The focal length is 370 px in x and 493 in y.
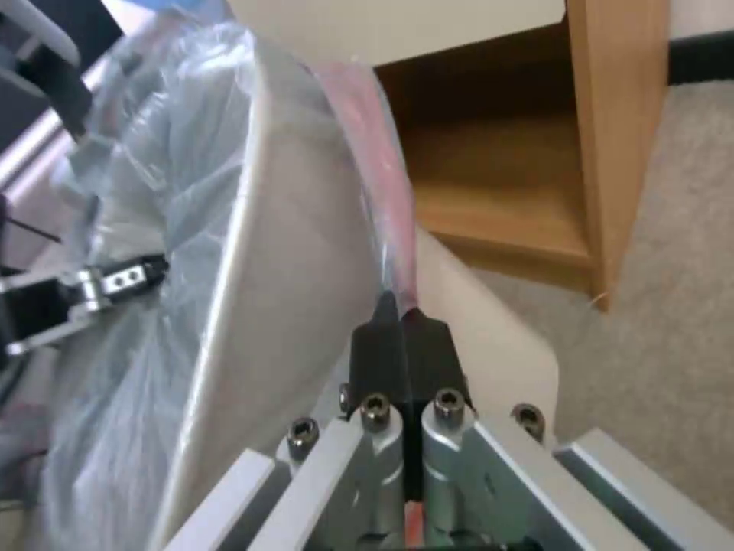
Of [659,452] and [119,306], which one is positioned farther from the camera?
[659,452]

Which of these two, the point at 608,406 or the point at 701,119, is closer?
the point at 608,406

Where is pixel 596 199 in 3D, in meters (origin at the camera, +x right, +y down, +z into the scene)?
(0.233, -0.060, 0.376)

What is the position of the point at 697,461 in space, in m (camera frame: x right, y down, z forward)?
(0.316, 0.132, 0.353)

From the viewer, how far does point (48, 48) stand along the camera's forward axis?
1.738 meters

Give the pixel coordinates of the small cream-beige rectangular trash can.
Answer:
(489,321)

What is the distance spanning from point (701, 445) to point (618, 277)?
16.8cm

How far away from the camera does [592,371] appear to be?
43.5 cm

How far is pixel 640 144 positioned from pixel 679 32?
176 mm

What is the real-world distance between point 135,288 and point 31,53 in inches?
84.60

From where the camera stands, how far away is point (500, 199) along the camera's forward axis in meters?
0.530

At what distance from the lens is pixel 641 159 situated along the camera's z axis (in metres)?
0.488

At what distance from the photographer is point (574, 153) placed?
50.5cm

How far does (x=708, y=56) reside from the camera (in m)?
0.527

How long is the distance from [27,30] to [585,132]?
2.284 m

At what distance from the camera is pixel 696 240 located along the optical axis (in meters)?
0.453

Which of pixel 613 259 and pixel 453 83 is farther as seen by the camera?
pixel 453 83

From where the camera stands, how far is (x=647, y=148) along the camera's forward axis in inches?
20.06
